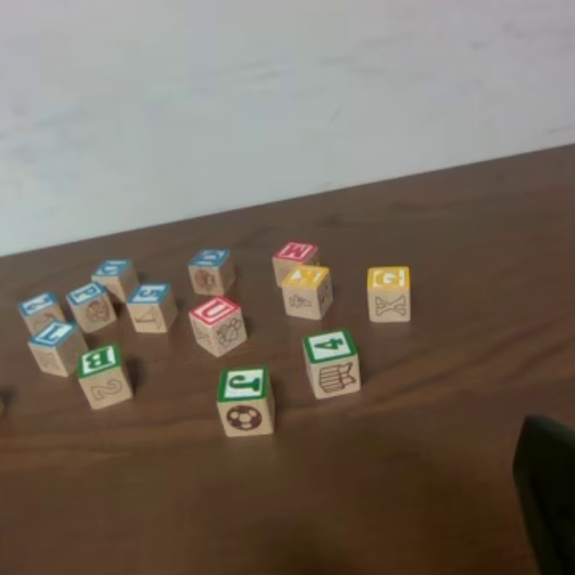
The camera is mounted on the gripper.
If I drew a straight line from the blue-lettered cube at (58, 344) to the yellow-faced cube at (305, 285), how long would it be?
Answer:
Approx. 0.193 metres
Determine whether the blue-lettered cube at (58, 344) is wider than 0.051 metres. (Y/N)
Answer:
N
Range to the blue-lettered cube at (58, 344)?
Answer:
Approx. 0.393 metres
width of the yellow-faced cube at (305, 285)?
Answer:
Approx. 0.038 metres
